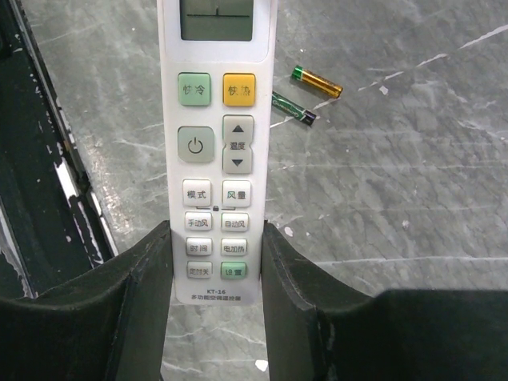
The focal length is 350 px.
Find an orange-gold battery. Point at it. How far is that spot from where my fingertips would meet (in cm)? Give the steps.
Where the fingertips would meet: pixel (217, 231), depth ≈ 14.9 cm
Orange-gold battery: pixel (303, 76), depth ≈ 28.2 cm
Ahead = object depth - fingertip depth = 28.2 - 14.9 = 13.3 cm
Right of the fingertips ≈ 6.5 cm
Down from the fingertips ≈ -10.9 cm
Straight-line distance = √(ahead² + right² + down²) = √(13.3² + 6.5² + (-10.9)²) = 18.4 cm
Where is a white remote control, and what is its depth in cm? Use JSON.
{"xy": [216, 29], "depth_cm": 10.2}
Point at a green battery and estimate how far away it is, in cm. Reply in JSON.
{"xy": [282, 102], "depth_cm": 28.0}
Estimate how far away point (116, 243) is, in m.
0.280
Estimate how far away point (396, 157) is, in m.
0.284
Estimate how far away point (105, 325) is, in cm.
6.2
